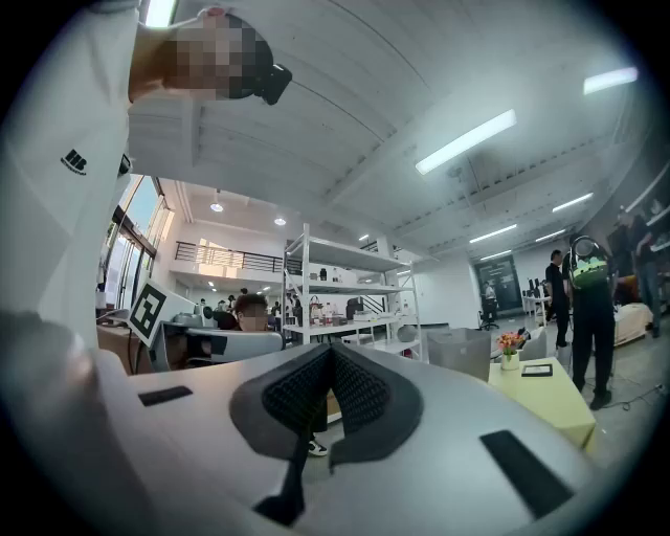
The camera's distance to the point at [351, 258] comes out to 2.16 metres.
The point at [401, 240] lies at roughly 3.95 metres from the camera.
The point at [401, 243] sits 3.94 metres from the camera.
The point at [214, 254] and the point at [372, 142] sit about 7.84 metres from each other.
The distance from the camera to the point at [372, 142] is 1.59 metres.
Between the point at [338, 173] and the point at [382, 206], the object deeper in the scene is the point at [382, 206].
